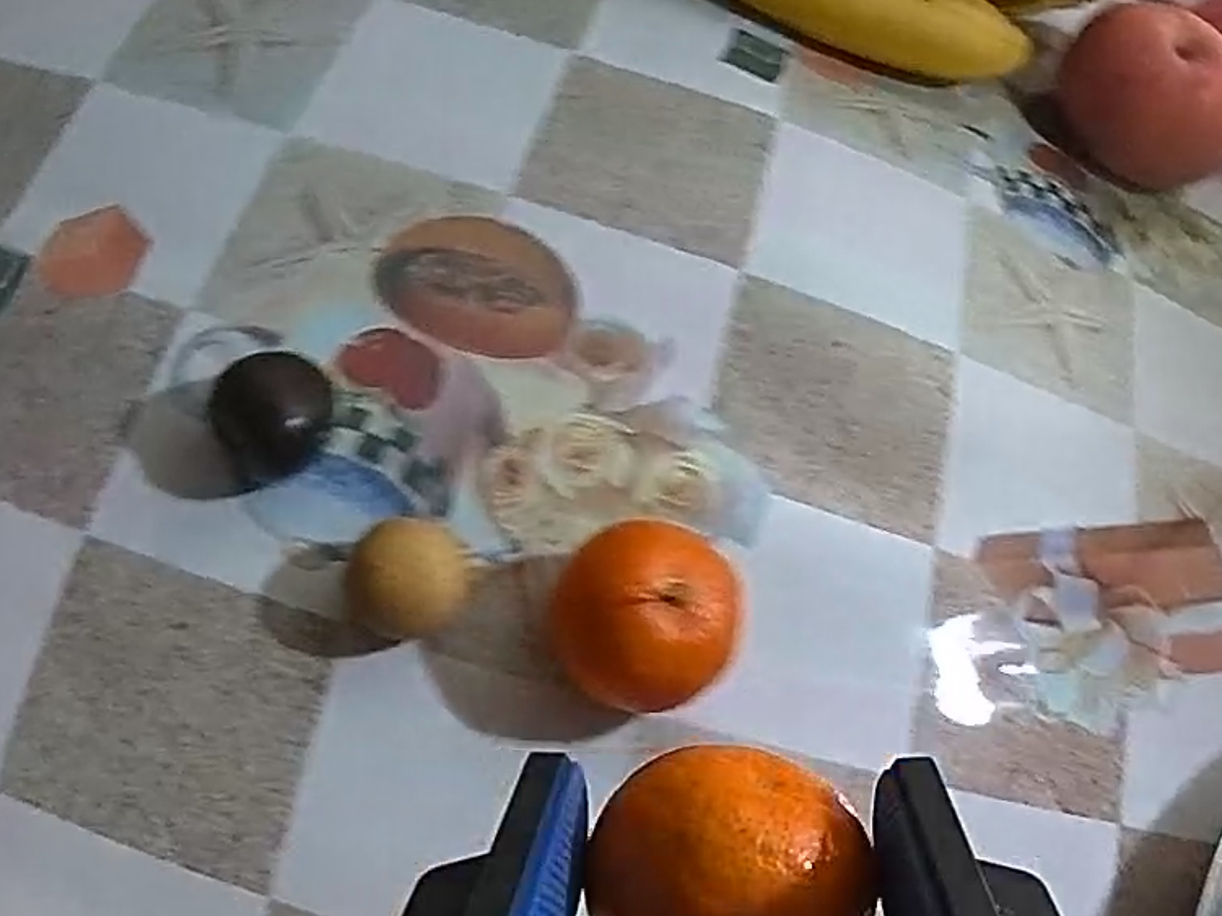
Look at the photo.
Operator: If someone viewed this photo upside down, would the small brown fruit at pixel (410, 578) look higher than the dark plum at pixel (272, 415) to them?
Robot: yes
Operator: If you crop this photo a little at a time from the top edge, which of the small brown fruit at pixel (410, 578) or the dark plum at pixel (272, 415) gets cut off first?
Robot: the dark plum
